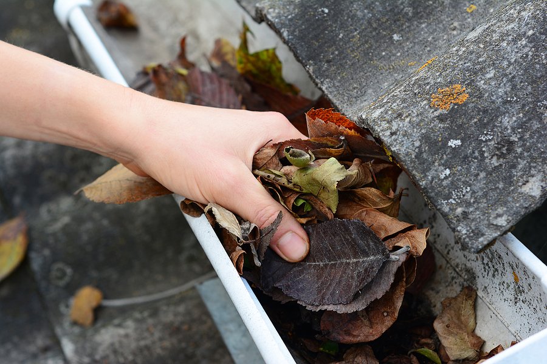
Of the yellow leaf at column 123, row 187 and the dark purple leaf at column 329, row 264, the camera is farther from the yellow leaf.
The dark purple leaf at column 329, row 264 and the yellow leaf at column 123, row 187 sit about 144 millimetres from each other.
The point at column 364, row 154 sits 439 millimetres from the camera.
